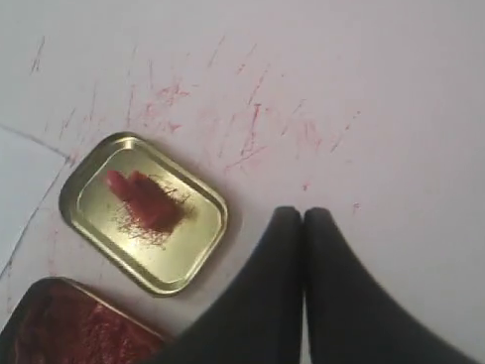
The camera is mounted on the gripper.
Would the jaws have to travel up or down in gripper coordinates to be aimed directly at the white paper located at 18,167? down
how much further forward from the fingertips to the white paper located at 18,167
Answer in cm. 26.9
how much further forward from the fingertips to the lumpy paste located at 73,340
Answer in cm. 16.6
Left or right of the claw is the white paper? left
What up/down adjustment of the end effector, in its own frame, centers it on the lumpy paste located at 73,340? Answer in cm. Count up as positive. -18.4
